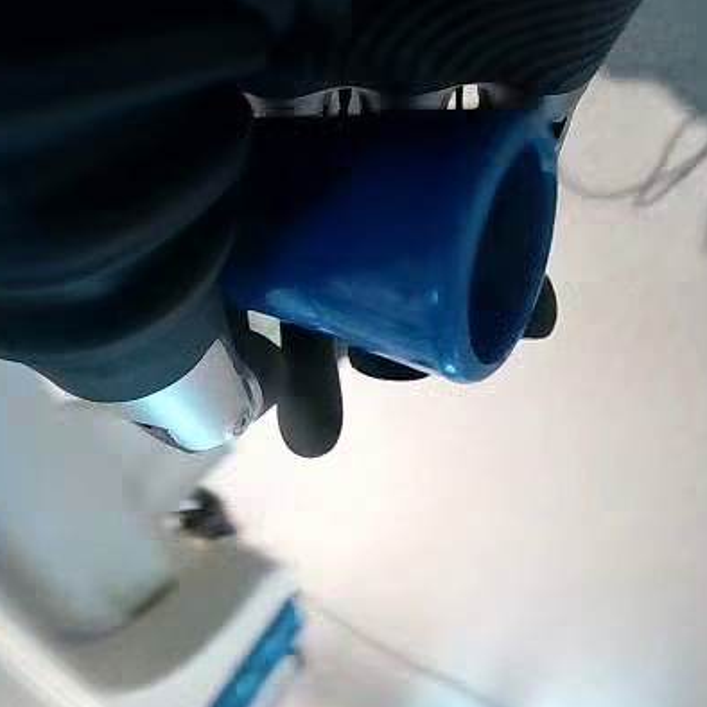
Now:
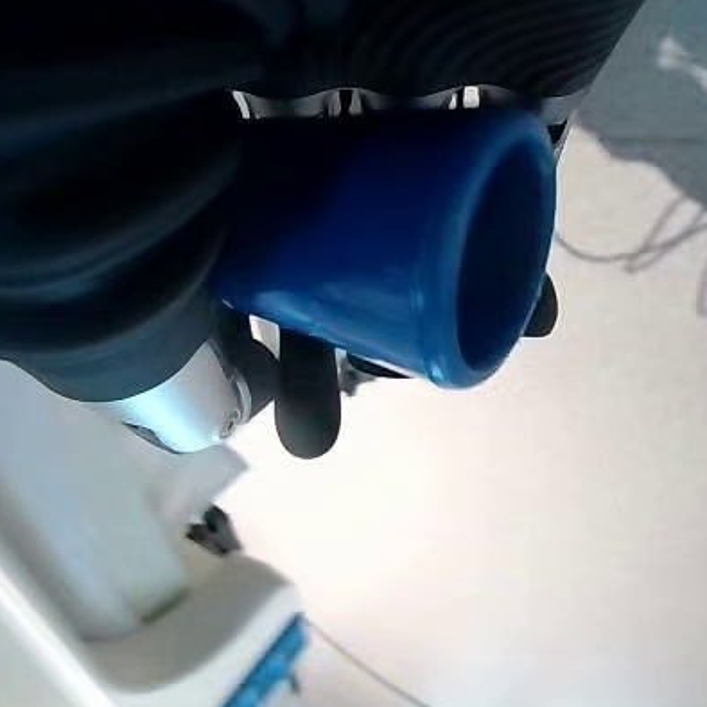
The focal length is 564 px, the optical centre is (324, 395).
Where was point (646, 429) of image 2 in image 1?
[645, 379]
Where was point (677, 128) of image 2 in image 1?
[672, 54]
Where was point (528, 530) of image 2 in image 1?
[526, 489]
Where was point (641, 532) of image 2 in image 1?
[641, 484]
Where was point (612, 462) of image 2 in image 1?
[610, 415]
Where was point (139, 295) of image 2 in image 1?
on the gripper
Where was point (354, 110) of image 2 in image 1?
on the gripper
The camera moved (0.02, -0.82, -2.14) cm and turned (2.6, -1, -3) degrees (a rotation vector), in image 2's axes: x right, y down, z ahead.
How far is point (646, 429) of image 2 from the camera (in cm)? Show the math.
Match in image 1: (645, 379)
Lens distortion: small
Corrected for the turn = (645, 379) rotated by (-2.6, 1, 3) degrees = (658, 422)
Shift in x = 658 - 646 = 12 px
Pixels from centre = 658 - 324 = 334 px
Depth = (focal length * move right - pixels from centre * move ahead) / shift = (564 * 0.02 - 334 * (-2.14)) / 12 = (11.28 - (-714.76)) / 12 = 726.04 / 12 = 60.5 cm
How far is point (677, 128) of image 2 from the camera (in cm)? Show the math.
Match in image 1: (672, 54)
Lens distortion: small
Corrected for the turn = (672, 54) rotated by (-2.6, 1, 3) degrees = (693, 103)
Shift in y = 103 - 128 = -25 px
Pixels from centre = 103 - 395 = -292 px
Depth = (focal length * move down - pixels from centre * move ahead) / shift = (564 * (-0.82) - (-292) * (-2.14)) / (-25) = (-462.48 - 624.88) / (-25) = -1087.36 / (-25) = 43.5 cm
